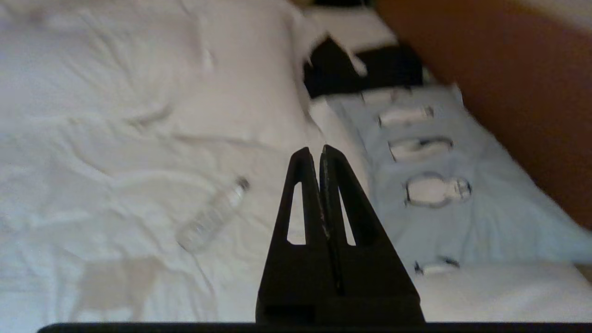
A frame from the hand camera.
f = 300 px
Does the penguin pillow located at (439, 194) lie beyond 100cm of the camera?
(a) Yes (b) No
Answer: (b) No
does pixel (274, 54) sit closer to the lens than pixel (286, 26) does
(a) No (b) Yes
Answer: (b) Yes
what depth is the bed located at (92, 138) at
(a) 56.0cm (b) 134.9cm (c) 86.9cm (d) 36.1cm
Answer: (c) 86.9cm
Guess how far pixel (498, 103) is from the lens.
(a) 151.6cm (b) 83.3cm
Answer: (b) 83.3cm
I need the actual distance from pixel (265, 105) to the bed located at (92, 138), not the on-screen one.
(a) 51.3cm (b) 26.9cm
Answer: (a) 51.3cm
